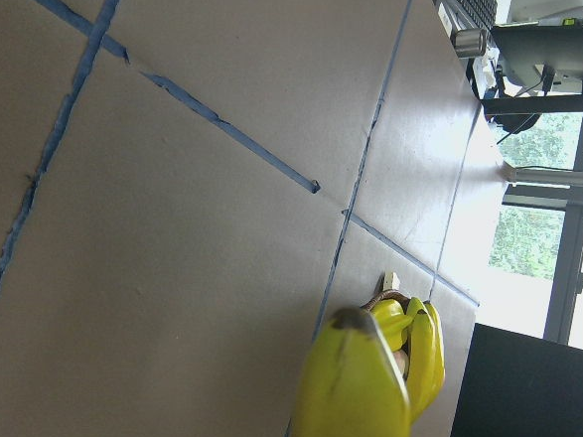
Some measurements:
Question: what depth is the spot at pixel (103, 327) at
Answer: 356 millimeters.

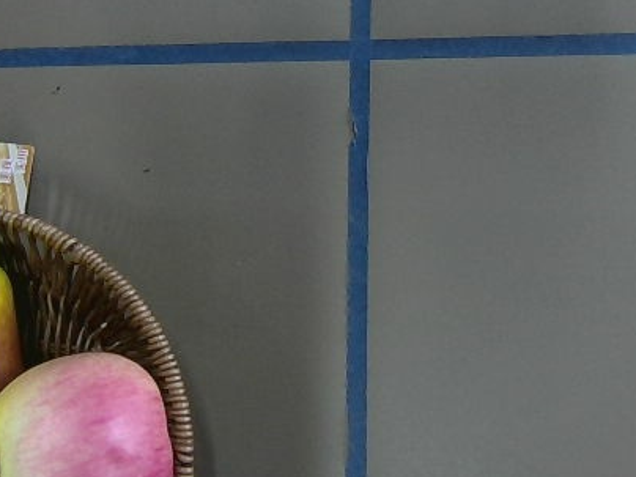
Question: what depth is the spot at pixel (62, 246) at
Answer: 334 millimeters.

